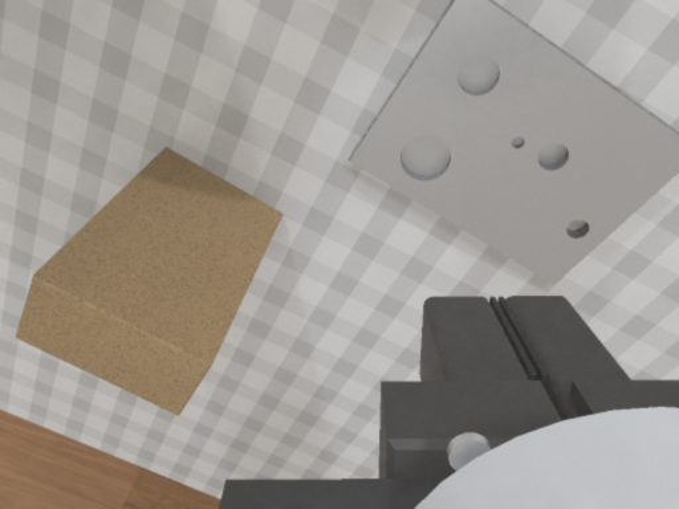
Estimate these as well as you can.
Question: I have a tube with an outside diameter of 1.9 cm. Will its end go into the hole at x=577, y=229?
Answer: No.

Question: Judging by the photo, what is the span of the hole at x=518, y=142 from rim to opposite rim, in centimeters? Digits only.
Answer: 0.6

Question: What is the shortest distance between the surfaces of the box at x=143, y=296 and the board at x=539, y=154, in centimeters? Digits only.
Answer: 5.2

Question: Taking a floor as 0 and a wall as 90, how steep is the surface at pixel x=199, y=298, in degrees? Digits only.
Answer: 90

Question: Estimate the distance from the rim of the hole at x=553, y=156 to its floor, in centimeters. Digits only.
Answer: 0.7

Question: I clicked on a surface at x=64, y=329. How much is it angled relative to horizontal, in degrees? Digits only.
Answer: 0

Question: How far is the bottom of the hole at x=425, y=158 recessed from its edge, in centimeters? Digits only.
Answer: 0.6

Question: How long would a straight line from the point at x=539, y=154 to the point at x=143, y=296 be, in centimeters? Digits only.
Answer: 18.9

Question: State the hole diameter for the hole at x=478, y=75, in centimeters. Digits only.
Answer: 1.8

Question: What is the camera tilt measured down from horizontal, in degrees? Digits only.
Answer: 55

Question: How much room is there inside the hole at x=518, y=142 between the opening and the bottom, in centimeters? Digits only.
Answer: 0.4

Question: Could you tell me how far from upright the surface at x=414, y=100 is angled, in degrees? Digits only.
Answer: 90

